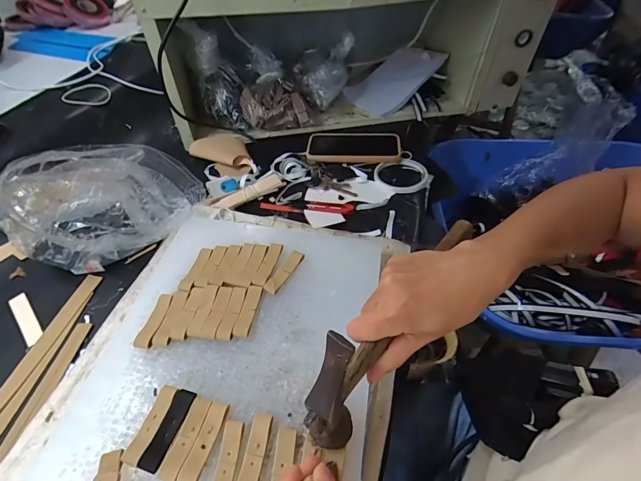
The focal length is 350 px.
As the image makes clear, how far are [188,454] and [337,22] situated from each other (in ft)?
2.305

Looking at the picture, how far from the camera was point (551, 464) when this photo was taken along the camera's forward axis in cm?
24.6

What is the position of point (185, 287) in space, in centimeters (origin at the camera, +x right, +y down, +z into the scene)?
(-14.8, 5.2, 38.4)

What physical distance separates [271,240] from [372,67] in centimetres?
63.7

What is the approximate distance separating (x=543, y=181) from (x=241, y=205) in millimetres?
669

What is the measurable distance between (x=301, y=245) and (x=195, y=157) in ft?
1.040

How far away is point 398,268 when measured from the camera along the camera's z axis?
0.280 metres

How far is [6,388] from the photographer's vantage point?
0.368 metres

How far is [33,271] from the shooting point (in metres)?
0.469

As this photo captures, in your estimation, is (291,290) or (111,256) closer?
(291,290)

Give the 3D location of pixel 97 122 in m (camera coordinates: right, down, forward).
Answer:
(-0.397, -0.211, 0.623)

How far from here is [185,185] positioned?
460 mm

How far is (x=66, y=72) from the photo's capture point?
743mm

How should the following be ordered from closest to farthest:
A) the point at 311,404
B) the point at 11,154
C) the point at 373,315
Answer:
1. the point at 311,404
2. the point at 373,315
3. the point at 11,154

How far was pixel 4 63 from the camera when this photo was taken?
30.83 inches

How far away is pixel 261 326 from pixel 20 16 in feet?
3.511

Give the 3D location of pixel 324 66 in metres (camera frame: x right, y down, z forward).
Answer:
(0.008, -0.336, 0.674)

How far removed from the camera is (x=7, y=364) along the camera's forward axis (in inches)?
15.10

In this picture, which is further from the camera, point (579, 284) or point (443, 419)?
point (579, 284)

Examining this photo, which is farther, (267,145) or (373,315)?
(267,145)

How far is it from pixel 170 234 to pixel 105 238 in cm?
7.5

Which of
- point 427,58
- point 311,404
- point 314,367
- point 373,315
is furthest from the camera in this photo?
point 427,58

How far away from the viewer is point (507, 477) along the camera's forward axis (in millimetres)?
327
